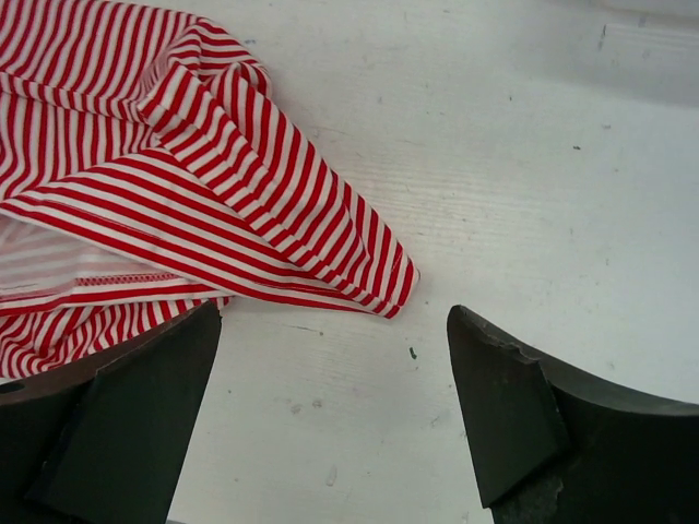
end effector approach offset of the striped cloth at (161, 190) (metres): 0.107
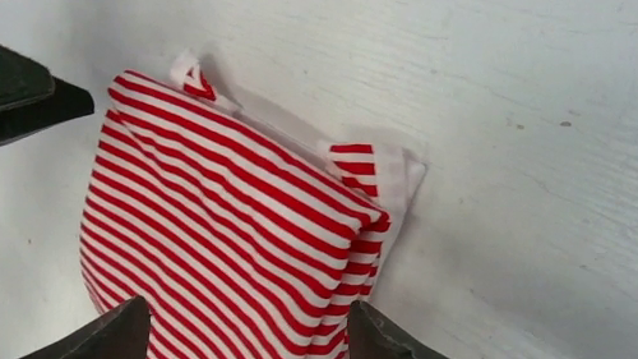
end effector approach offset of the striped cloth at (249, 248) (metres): 0.072
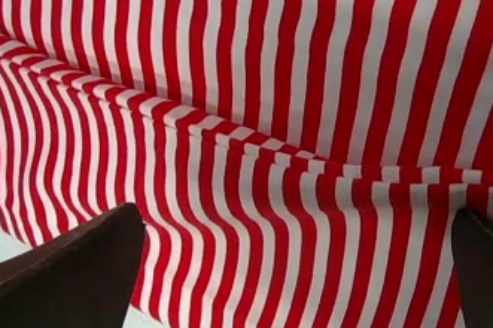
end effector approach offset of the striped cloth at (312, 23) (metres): 0.038
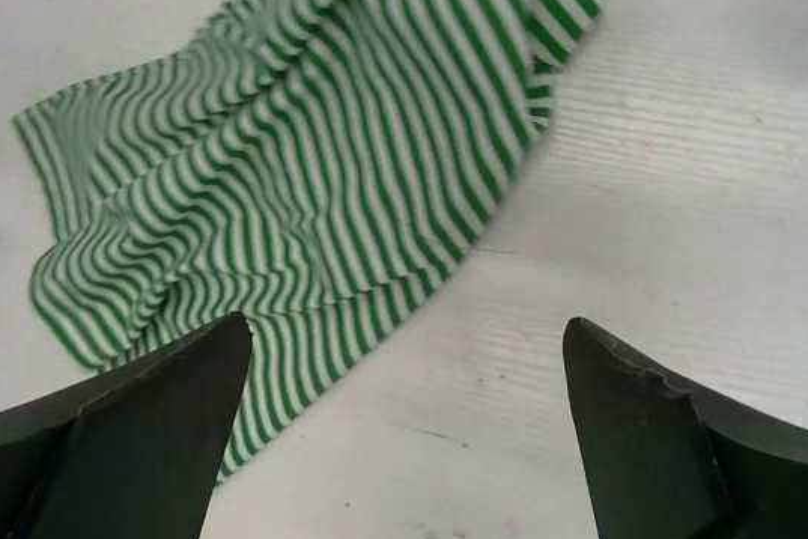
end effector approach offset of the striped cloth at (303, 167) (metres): 0.140
